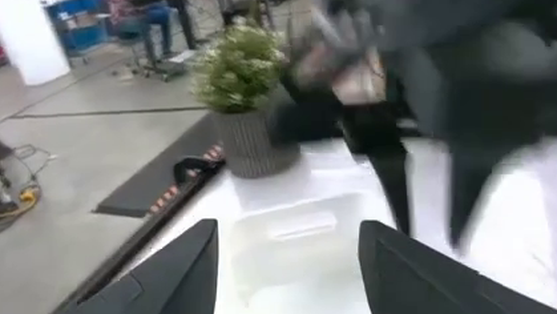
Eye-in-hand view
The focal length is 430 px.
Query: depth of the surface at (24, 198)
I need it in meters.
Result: 2.78 metres.
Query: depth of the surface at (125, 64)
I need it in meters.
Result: 5.51 metres.
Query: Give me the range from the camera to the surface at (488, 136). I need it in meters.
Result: 0.19 metres.
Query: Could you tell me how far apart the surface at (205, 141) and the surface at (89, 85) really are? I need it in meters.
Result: 2.89 metres.
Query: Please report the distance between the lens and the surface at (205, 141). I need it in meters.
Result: 3.01 metres.
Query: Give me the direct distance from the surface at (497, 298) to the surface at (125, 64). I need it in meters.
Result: 5.94 metres.
